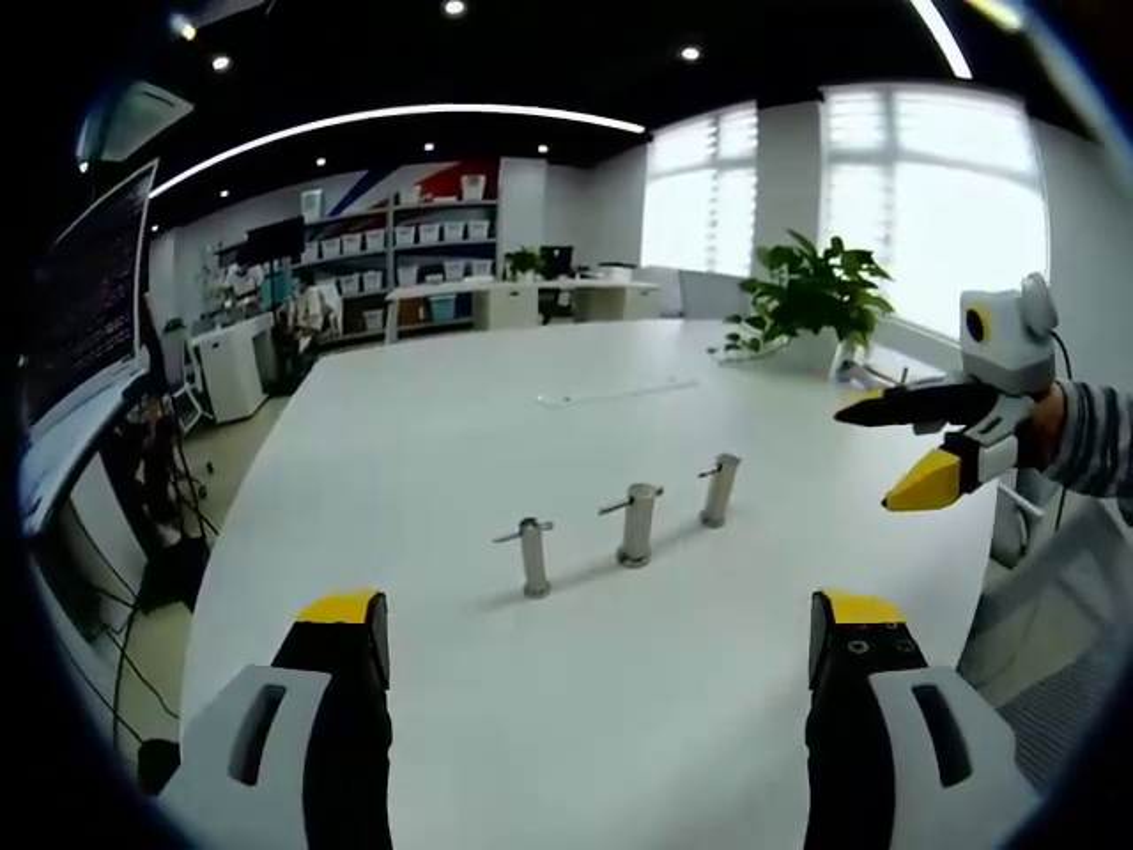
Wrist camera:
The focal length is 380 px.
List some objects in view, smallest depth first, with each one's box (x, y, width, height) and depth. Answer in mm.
white desk: [182, 321, 813, 529]; 285 mm
green potted plant: [724, 230, 168, 142]; 736 mm
white desk: [386, 278, 274, 66]; 2726 mm
green potted plant: [505, 246, 38, 36]; 3150 mm
white window blind: [643, 103, 115, 173]; 3208 mm
white storage bin: [342, 234, 21, 21]; 3745 mm
white storage bin: [338, 273, 23, 23]; 3934 mm
white storage bin: [395, 225, 21, 21]; 4010 mm
white storage bin: [418, 223, 23, 21]; 4111 mm
white storage bin: [460, 175, 27, 27]; 4188 mm
white storage bin: [363, 310, 23, 21]; 4242 mm
white storage bin: [443, 221, 21, 22]; 4296 mm
white storage bin: [444, 260, 22, 22]; 4478 mm

